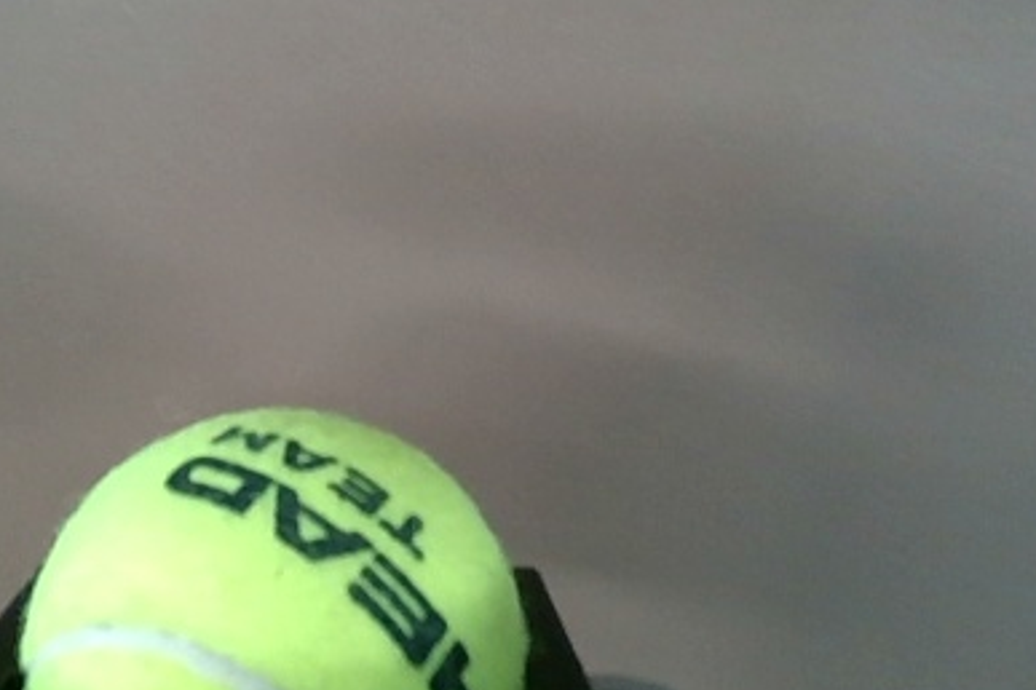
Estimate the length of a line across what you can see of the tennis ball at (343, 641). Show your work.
Physical span ≈ 6.1 cm
Edges: (20, 641), (526, 641)
Span in pixels = 526 - 20 = 506 px
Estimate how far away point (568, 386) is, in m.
0.289
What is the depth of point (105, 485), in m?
0.129
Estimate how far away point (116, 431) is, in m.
0.301
